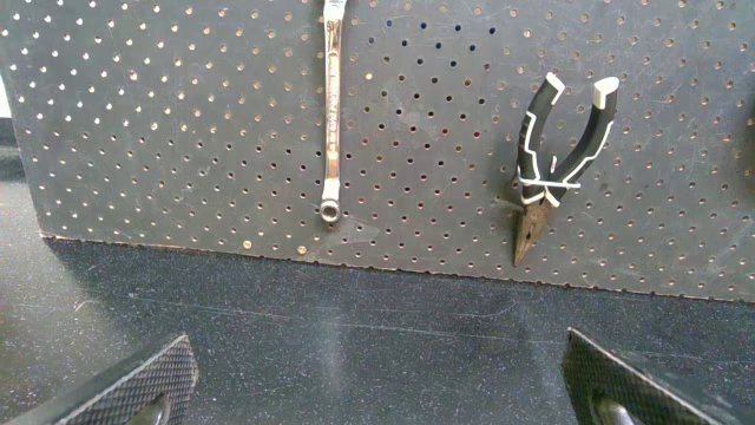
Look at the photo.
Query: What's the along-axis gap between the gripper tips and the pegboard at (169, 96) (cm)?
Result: 24.7cm
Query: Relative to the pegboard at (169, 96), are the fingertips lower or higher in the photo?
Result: lower
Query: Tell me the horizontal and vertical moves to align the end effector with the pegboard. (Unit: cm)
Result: left 18.4cm, up 2.0cm
